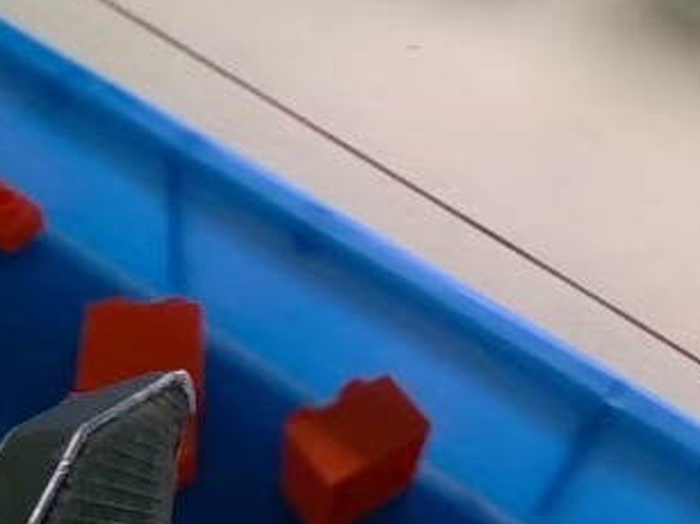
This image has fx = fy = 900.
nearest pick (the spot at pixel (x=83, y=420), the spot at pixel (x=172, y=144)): the spot at pixel (x=83, y=420)
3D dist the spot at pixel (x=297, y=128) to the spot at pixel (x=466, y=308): 14 centimeters
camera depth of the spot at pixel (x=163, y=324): 23 centimeters
